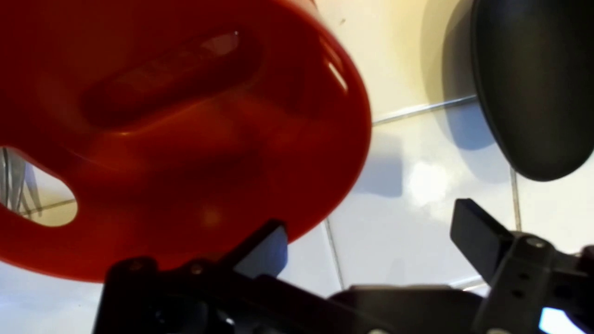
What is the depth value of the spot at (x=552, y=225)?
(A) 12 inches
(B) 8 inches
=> (B) 8 inches
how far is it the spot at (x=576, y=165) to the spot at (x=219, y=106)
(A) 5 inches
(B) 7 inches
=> (B) 7 inches
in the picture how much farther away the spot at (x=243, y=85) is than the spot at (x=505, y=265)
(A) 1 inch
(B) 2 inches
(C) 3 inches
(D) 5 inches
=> (C) 3 inches
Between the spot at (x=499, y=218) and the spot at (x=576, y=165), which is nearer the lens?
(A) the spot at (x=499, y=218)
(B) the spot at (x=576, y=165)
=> (B) the spot at (x=576, y=165)
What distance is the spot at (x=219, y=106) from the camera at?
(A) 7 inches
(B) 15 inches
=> (A) 7 inches
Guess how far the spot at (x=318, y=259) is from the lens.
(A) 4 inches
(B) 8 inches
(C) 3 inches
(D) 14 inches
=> (B) 8 inches
